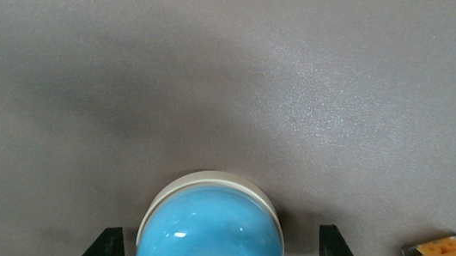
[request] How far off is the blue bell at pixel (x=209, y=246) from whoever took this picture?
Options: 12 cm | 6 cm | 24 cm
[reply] 12 cm
